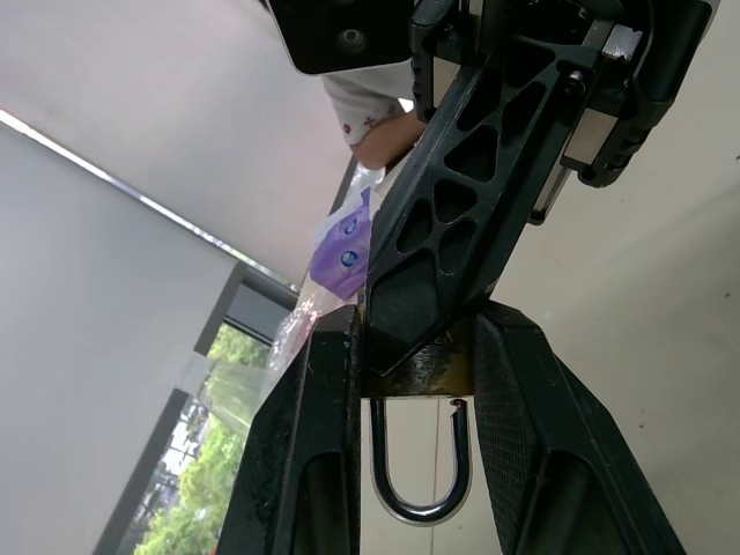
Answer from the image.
(1) Estimate how far from the lens the spot at (263, 235) is. I need it in mm. Roughly is fine.
Solution: 1105 mm
(2) Estimate how far from the lens the spot at (541, 509) is. I need it in mm. Roughly is fine.
Solution: 63 mm
(3) Estimate how far from the lens the spot at (649, 123) is. I need it in mm. Roughly is fine.
Solution: 101 mm
